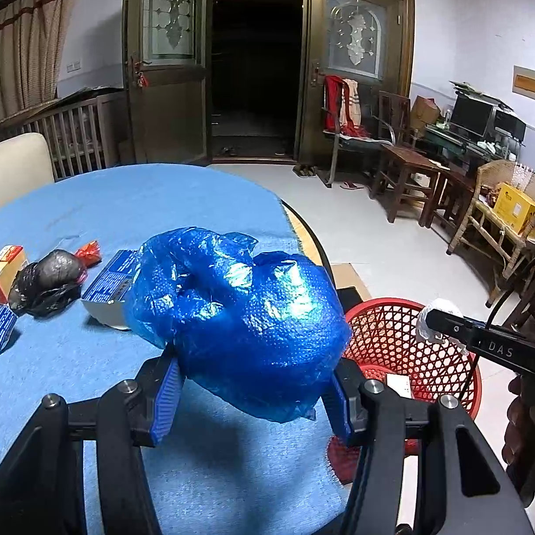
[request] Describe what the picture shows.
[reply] A black two-jawed gripper holds a shiny blue plastic bag over a table with a blue cover, with a red basket beside it and chairs, a cluttered desk and an open door in the background.
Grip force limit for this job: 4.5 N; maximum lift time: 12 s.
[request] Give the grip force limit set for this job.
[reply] 4.5 N
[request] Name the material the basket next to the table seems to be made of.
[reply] Red plastic.
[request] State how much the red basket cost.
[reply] Can't tell from the photo.
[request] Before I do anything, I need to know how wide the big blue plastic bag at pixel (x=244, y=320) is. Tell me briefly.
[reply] Best guess: 2.2 inches.
